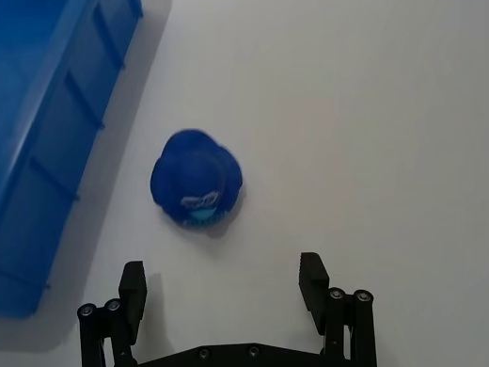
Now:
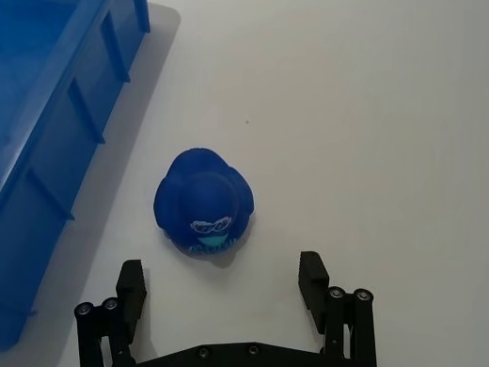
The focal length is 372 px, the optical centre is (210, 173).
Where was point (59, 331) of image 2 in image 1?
[72, 300]
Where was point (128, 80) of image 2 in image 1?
[123, 67]
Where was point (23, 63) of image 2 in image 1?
[24, 55]
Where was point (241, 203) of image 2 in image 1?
[228, 178]
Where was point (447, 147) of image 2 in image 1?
[434, 115]
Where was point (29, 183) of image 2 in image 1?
[34, 171]
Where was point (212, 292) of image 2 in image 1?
[208, 261]
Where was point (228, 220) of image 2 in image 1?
[216, 195]
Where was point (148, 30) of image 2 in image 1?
[141, 15]
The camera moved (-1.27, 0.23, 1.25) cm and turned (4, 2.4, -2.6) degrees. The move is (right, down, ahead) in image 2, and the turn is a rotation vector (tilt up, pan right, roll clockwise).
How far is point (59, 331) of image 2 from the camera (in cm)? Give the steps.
Same point in image 1: (72, 300)
Lens distortion: small
Without the rotation = (72, 300) rotated by (-4, -2.4, 2.6) degrees = (43, 325)
Disparity in x = 43 - 59 = -16 px
Pixels from centre = 43 - 210 = -167 px
Depth = (focal length · move right - pixels from centre · move ahead) / disparity = (372 · (-1.27) - (-167) · 1.25) / (-16) = (-472.44 - (-208.75)) / (-16) = -263.69 / (-16) = 16.5 cm
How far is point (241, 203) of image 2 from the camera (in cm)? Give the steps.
Same point in image 1: (228, 178)
Lens distortion: small
Without the rotation = (228, 178) rotated by (-4, -2.4, 2.6) degrees = (212, 204)
Disparity in x = 212 - 241 = -29 px
Pixels from centre = 212 - 210 = 2 px
Depth = (focal length · move right - pixels from centre · move ahead) / disparity = (372 · (-1.27) - 2 · 1.25) / (-29) = (-472.44 - 2.5) / (-29) = -474.94 / (-29) = 16.4 cm
